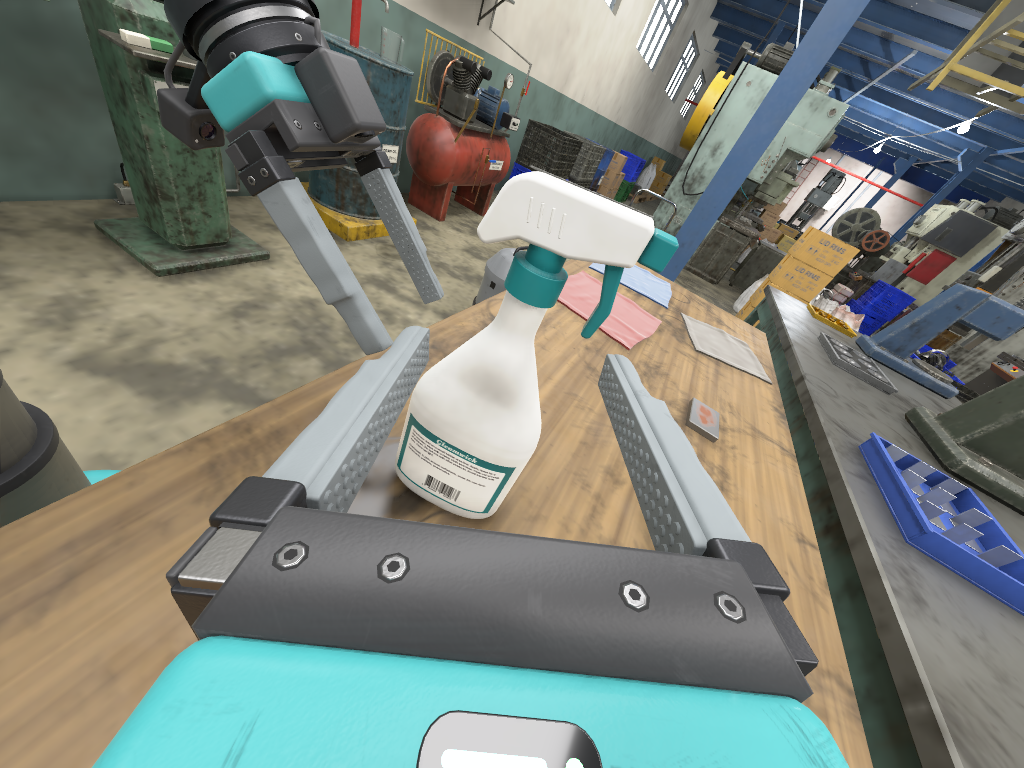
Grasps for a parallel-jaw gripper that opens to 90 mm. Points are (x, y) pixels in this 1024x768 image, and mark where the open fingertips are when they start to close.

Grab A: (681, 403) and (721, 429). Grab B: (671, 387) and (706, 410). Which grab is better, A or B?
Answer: A

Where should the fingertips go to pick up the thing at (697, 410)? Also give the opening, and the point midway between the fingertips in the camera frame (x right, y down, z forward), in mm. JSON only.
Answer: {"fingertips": [[679, 406], [721, 437]], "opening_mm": 77, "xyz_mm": [308, 61, 586]}

